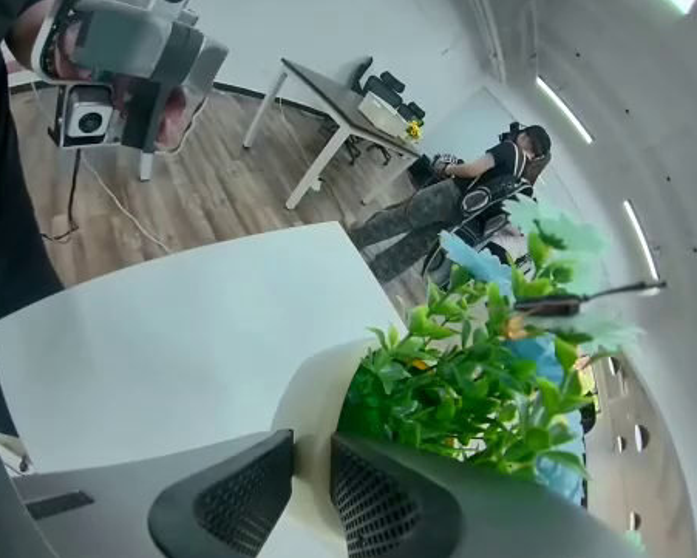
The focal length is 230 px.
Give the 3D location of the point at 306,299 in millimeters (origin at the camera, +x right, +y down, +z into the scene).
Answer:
(-68, 33, 377)

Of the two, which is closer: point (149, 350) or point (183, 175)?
point (149, 350)

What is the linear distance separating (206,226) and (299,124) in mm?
2112

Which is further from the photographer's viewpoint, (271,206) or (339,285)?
(271,206)

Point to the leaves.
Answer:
[482,359]

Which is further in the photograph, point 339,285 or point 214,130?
point 214,130

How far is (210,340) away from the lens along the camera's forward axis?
24.6 cm

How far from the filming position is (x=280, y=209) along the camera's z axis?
161.1 cm

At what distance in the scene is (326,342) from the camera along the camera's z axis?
1.196 ft

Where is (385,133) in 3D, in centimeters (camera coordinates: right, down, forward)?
(27.4, -101.0, 152.7)

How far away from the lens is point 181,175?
119.0 cm

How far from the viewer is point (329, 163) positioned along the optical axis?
8.202ft

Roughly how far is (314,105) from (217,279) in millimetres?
3574

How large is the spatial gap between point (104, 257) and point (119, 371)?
3.390 feet

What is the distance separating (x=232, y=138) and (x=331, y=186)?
100.6 cm

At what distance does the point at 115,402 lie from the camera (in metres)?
0.145

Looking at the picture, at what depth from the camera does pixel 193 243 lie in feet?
3.437

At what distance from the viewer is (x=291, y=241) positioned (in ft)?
1.353
